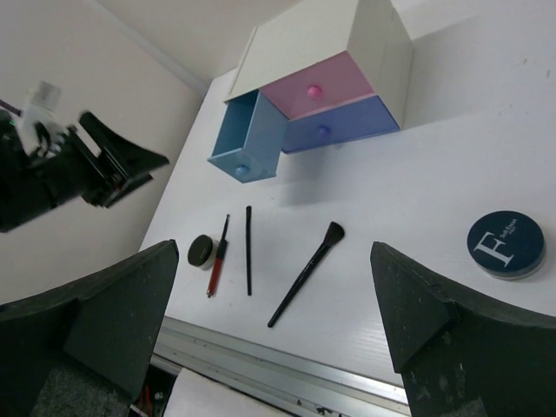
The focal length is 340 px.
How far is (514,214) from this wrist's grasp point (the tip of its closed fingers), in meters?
0.289

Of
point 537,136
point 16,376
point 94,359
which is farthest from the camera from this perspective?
point 537,136

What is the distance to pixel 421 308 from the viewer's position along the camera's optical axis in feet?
0.307

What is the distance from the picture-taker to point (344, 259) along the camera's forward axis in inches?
18.07

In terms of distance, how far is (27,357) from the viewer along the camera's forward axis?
6.5cm

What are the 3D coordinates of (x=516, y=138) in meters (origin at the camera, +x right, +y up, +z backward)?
(0.263, 0.077, -0.384)

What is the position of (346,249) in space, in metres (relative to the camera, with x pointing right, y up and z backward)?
(0.082, -0.059, -0.464)

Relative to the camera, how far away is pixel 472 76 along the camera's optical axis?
0.459m

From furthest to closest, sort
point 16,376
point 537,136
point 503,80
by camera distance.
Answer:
point 503,80 → point 537,136 → point 16,376

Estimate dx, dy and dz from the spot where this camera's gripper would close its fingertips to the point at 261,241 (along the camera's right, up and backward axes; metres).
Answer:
(-0.034, -0.040, -0.430)

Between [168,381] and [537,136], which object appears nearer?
[537,136]

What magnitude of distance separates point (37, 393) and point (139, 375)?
4.7cm

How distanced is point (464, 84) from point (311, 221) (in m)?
0.286

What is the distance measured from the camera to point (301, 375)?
0.430 metres

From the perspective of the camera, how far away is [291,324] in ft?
1.531

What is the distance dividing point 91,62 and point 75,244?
470mm

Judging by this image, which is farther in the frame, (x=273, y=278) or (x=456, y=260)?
(x=273, y=278)

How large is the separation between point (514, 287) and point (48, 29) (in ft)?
3.461

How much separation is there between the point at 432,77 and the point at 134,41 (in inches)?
33.25

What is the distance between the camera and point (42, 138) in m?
0.387

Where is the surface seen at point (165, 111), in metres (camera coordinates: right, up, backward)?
(-0.360, 0.283, -1.017)

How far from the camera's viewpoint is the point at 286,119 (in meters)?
0.536

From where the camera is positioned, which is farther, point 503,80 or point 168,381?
point 168,381

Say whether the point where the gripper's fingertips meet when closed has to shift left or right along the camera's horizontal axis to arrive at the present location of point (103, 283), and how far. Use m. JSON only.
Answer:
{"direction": "left", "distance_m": 0.045}

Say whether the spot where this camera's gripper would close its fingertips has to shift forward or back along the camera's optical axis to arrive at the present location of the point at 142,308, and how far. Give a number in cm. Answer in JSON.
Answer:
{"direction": "back", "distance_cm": 3.4}

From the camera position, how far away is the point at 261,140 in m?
0.488

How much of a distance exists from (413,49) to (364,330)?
445 millimetres
